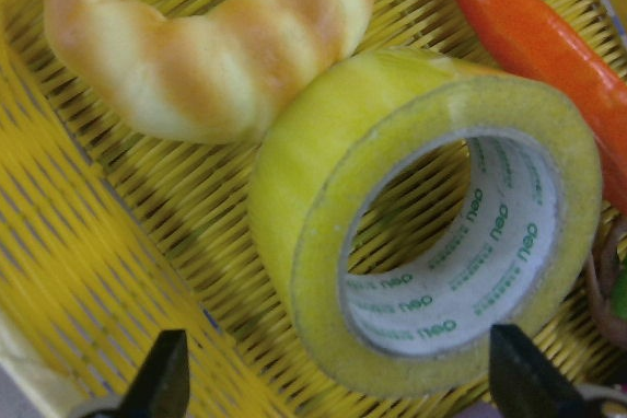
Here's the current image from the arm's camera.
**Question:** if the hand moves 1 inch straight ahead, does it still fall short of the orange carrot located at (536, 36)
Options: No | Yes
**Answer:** Yes

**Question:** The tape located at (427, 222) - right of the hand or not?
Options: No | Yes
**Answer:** Yes

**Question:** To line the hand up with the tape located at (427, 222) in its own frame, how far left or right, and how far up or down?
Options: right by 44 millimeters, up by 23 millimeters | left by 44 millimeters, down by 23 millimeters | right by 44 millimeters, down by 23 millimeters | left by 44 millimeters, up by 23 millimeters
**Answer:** right by 44 millimeters, up by 23 millimeters

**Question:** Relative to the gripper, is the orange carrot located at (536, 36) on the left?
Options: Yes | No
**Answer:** No

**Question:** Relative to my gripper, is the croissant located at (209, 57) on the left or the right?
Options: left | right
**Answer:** left

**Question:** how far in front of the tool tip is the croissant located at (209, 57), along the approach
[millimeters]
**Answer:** 10 millimeters

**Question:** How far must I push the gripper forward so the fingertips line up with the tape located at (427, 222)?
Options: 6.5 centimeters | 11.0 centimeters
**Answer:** 6.5 centimeters

